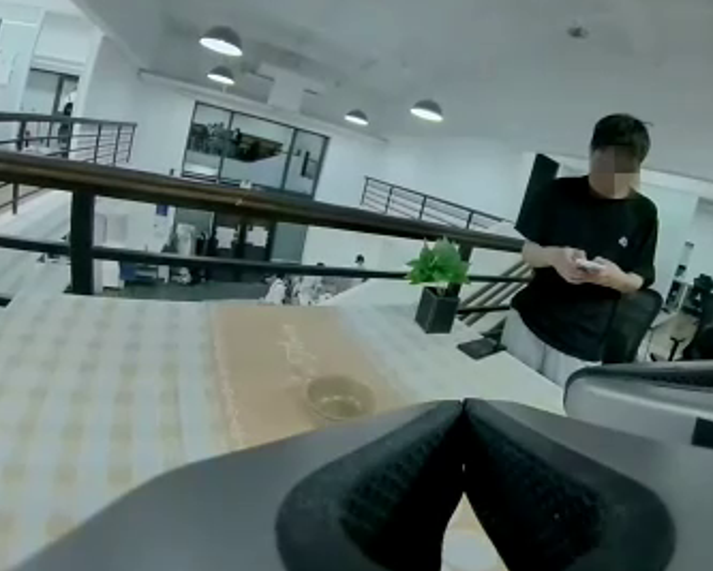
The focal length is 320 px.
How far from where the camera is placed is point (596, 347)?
0.83 metres

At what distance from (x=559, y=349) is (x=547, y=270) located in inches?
10.47

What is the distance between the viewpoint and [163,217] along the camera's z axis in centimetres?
585.9

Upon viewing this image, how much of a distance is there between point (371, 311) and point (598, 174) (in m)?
0.84

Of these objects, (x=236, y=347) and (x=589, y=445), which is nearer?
(x=589, y=445)

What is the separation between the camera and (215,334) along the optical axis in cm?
71.6

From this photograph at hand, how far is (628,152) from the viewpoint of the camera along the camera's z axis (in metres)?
0.65

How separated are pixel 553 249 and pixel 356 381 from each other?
0.69 metres

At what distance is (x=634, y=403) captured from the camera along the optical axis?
8.2 cm

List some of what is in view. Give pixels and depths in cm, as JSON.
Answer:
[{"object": "bowl", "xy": [341, 396], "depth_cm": 59.1}]

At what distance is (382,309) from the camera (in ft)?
3.42

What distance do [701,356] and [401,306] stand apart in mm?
2697

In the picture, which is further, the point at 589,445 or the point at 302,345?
the point at 302,345

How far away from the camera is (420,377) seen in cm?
72.0

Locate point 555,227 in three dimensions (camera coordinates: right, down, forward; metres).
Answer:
(0.646, -0.184, 0.910)

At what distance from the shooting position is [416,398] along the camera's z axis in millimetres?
644

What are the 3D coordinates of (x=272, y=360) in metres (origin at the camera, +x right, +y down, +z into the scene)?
(-0.171, 0.151, 0.682)
